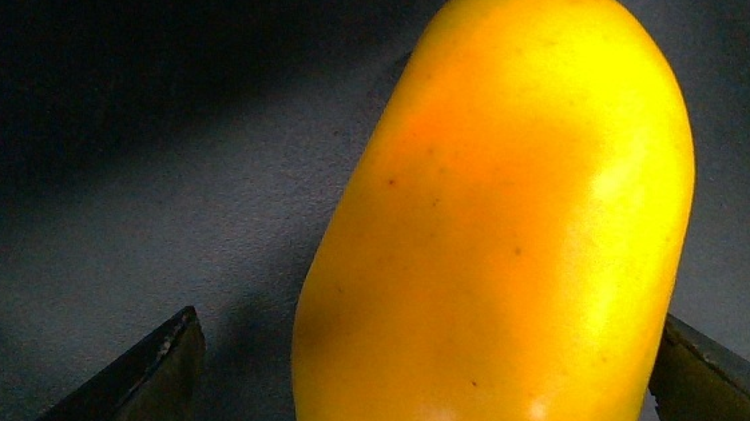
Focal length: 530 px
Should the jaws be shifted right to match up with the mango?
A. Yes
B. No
A. Yes
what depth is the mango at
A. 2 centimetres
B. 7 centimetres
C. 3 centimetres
B. 7 centimetres
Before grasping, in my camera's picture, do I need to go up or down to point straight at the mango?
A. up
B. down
A. up
